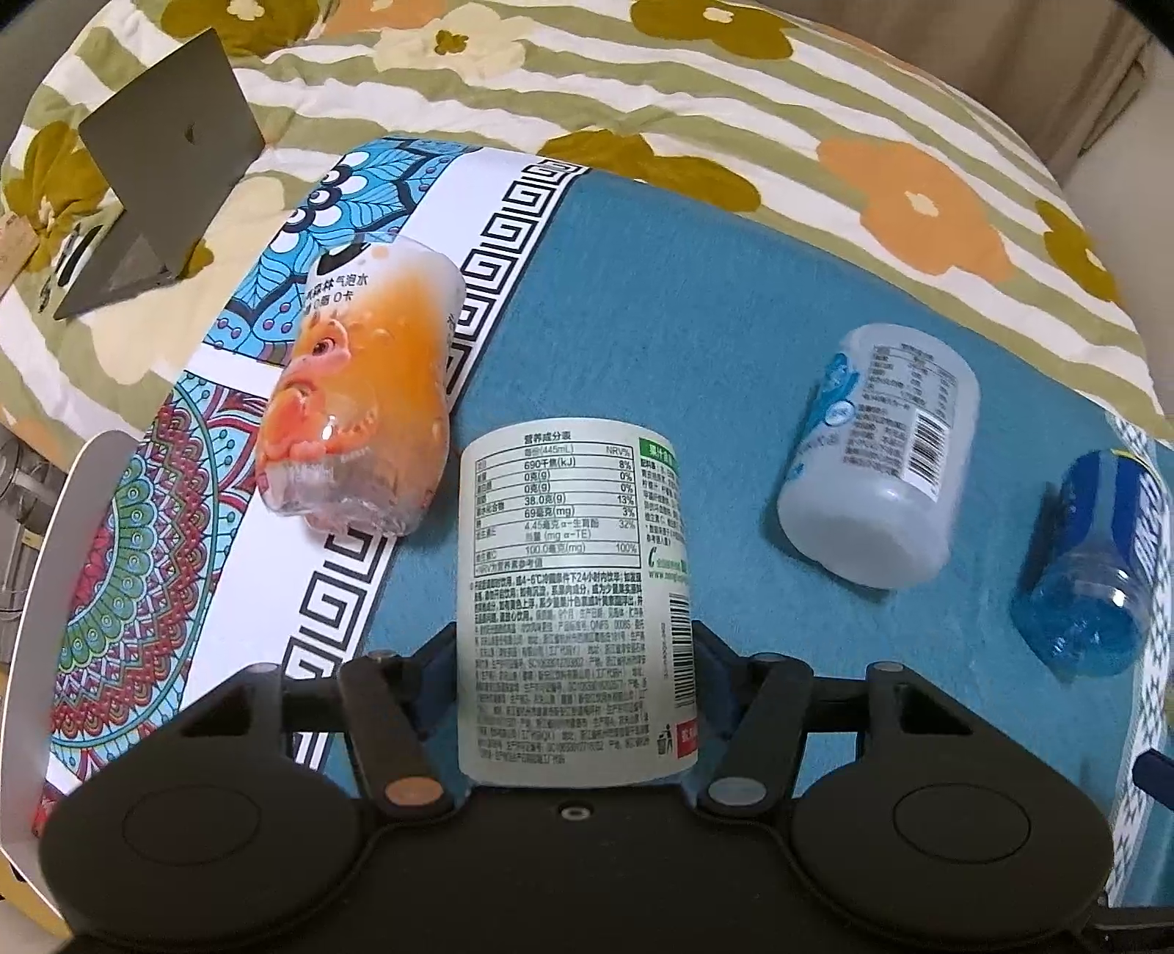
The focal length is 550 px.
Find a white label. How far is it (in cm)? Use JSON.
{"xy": [577, 690], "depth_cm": 10.6}
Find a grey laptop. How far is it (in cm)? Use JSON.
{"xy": [177, 170], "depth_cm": 36.5}
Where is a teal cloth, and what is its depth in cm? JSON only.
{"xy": [674, 316], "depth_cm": 21.1}
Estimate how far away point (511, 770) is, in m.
0.105
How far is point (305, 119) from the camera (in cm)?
51.3
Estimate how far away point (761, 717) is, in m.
0.079
